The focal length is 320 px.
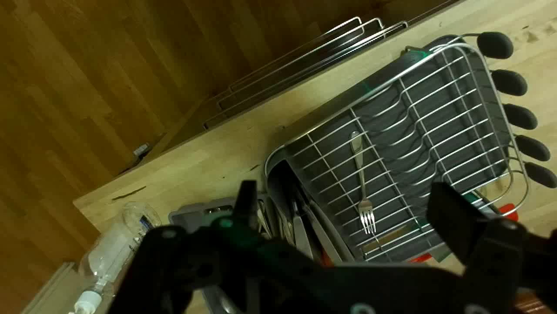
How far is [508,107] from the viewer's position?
540 mm

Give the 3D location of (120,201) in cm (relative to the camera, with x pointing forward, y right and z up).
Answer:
(66.3, -33.2, -8.9)

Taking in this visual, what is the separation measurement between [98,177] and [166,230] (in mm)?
1832

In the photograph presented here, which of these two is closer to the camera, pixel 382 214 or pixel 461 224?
pixel 461 224

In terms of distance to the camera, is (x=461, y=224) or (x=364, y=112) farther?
(x=364, y=112)

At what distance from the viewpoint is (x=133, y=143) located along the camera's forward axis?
1.597 meters

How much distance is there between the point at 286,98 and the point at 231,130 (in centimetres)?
12.0

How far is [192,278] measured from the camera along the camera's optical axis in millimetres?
113

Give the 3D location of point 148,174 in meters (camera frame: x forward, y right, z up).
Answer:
(0.638, -0.264, -0.032)

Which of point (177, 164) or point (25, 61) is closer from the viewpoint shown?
point (177, 164)

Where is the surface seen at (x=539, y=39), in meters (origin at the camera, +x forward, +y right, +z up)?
(0.536, 0.434, 0.198)

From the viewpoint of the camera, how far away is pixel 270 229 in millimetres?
675

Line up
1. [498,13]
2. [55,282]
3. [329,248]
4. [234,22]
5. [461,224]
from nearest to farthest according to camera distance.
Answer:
[461,224]
[329,248]
[498,13]
[234,22]
[55,282]

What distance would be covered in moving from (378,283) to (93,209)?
723 millimetres

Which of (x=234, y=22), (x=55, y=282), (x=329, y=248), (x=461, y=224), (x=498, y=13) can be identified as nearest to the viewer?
(x=461, y=224)

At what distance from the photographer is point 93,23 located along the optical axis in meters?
1.360

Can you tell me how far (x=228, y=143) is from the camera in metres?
0.612

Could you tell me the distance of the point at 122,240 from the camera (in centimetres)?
59.0

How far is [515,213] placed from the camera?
2.386ft

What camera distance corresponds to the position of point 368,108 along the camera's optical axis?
54.1cm

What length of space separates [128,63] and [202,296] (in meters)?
1.115

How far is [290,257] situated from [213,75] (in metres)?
1.446

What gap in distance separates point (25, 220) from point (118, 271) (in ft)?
5.604
